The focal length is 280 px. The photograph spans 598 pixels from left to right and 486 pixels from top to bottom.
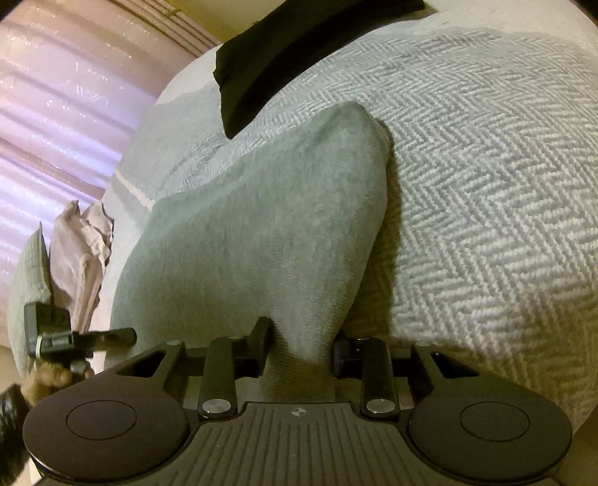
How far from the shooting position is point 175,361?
0.261 ft

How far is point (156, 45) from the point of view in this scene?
132.4cm

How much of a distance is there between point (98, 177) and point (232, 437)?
6.556 feet

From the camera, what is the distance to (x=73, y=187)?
54.30 inches

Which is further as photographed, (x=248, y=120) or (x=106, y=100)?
(x=106, y=100)

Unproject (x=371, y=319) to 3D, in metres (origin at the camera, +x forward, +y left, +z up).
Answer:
(0.157, -0.046, -0.038)

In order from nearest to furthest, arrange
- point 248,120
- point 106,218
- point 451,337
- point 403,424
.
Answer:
point 403,424 < point 451,337 < point 248,120 < point 106,218

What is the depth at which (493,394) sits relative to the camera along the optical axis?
0.053 metres

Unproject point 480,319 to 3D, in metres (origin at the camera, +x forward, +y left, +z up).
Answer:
(0.117, -0.095, -0.033)

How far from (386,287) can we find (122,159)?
1.309m

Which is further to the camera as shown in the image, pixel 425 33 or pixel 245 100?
pixel 245 100

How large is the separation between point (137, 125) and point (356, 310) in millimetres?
1967

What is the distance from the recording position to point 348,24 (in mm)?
266

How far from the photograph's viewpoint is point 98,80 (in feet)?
3.925

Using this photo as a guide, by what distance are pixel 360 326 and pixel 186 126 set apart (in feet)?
2.014

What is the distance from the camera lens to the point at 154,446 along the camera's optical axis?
0.042m

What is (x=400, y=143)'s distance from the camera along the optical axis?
18.2cm
